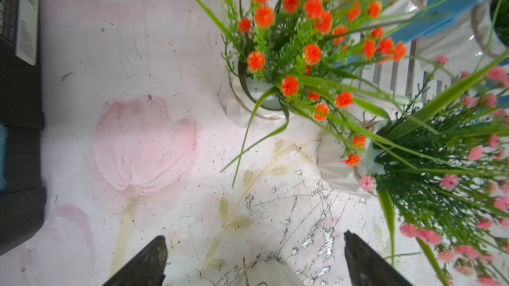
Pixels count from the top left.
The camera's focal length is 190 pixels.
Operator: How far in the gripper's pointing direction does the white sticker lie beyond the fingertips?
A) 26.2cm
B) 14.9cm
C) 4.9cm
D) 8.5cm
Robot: B) 14.9cm
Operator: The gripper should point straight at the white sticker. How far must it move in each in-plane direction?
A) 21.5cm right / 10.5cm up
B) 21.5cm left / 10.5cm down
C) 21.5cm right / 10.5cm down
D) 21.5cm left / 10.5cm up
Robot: D) 21.5cm left / 10.5cm up
